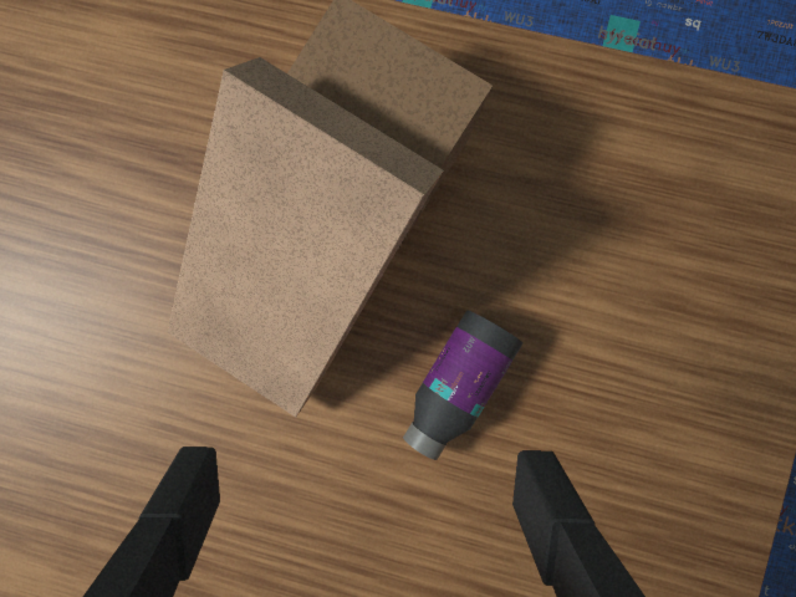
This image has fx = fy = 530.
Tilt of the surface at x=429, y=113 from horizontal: 0°
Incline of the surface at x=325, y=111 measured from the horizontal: 50°
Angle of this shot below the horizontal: 89°
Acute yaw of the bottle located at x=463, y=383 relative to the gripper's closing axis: 59°
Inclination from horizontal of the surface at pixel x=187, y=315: 40°
